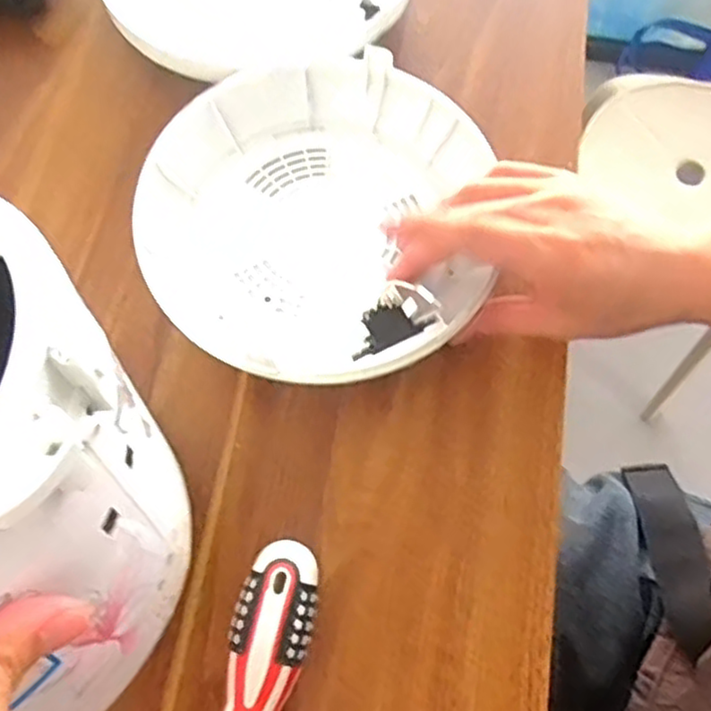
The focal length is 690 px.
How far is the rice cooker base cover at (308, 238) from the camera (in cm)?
40.1
